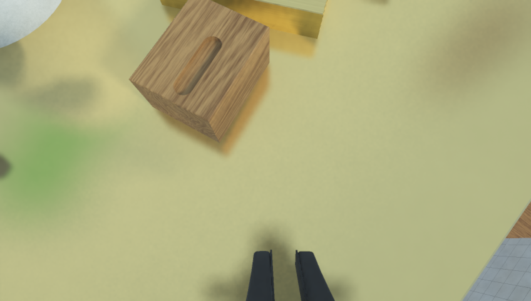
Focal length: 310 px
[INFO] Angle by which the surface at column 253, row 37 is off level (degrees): 0 deg
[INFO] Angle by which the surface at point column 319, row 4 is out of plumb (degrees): 90 deg
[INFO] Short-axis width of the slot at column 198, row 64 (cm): 1.1 cm
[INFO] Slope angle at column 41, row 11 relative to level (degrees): 89 deg
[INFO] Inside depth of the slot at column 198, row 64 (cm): 0.4 cm
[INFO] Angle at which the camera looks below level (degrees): 74 deg
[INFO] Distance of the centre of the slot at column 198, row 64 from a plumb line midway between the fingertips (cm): 10.6 cm
